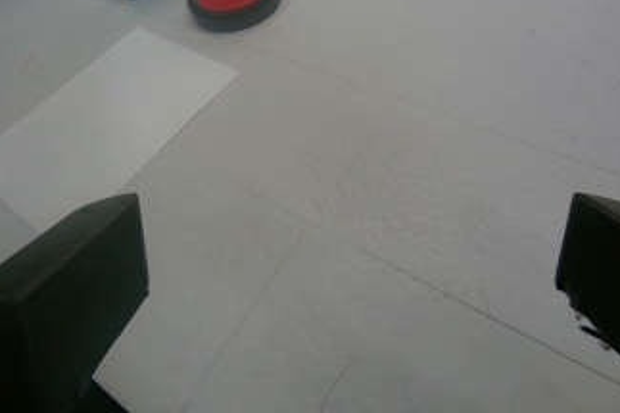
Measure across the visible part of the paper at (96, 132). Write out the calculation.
True size ≈ 14.5 cm
Endpoints: (7, 203), (196, 54)
Size in pixels = √((196 − 7)² + (203 − 54)²) = 241 px
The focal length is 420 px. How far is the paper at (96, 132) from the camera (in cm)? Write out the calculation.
Distance from the camera = focal length × true size ÷ size in pixels = 420 × 14.5 ÷ 241 = 25.3 cm
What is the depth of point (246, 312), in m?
0.183
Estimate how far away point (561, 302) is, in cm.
16.6
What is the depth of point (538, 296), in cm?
16.9
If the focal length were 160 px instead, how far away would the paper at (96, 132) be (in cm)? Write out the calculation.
Distance from the camera = focal length × true size ÷ size in pixels = 160 × 14.5 ÷ 241 = 9.6 cm
